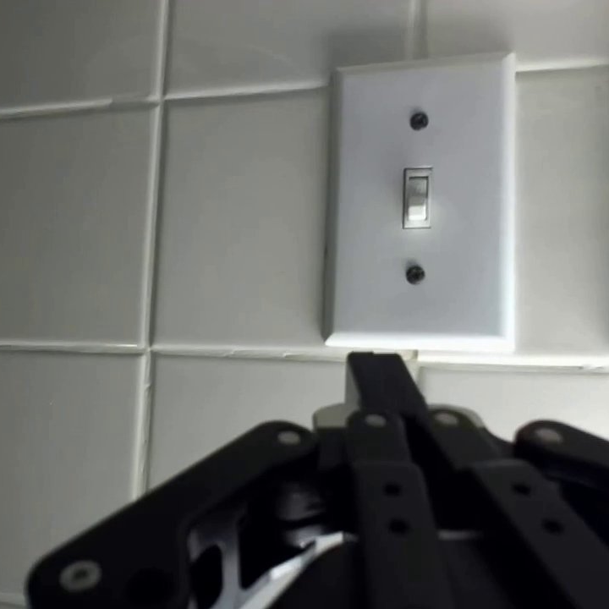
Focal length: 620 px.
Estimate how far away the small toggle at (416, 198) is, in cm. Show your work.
Actual span: about 2.4 cm
Endpoints: (416, 229), (417, 168)
Apparent span = sqrt((417 - 416)^2 + (229 - 168)^2) = 61 px
Depth = focal length * actual span / apparent span = 620 * 2.4 / 61 = 24.4 cm
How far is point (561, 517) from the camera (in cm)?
9.0
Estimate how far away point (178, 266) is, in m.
0.26
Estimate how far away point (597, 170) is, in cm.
22.4
